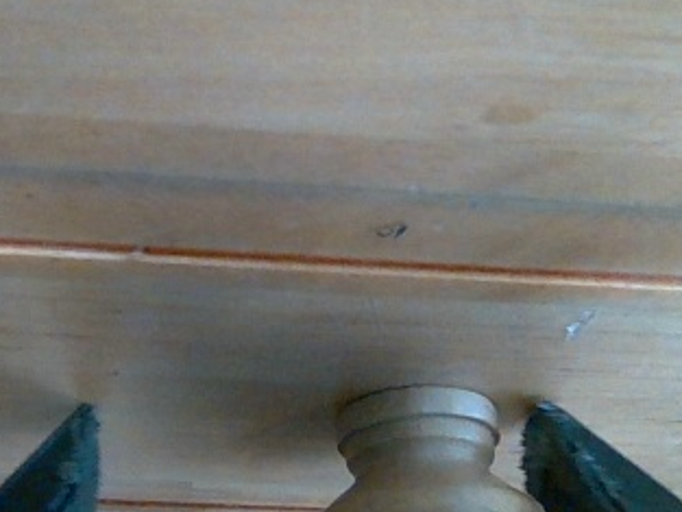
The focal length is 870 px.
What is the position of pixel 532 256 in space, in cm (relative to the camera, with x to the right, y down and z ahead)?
(1.6, 0.0, 7.5)

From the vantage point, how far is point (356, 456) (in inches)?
3.80

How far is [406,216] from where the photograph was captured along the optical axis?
0.068 m

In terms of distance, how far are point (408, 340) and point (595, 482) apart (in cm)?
2.2

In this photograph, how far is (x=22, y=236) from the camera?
0.067 meters

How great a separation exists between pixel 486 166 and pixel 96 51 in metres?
0.029

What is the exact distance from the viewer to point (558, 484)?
9.3cm

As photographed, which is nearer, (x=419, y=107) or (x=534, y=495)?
(x=419, y=107)

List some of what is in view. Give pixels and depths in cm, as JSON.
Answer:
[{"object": "round wooden knob", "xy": [425, 502], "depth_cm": 9.0}]

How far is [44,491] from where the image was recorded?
0.078 m

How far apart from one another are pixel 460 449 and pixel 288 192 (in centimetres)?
4.2

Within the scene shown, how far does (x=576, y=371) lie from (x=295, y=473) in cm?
4.0

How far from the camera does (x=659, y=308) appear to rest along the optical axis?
8.4 cm

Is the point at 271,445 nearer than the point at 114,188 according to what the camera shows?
No

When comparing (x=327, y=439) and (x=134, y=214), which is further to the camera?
(x=327, y=439)

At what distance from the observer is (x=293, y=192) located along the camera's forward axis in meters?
0.065

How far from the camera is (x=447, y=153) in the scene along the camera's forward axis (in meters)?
0.063

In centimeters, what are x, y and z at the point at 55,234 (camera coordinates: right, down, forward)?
(-2.3, -0.2, 6.7)
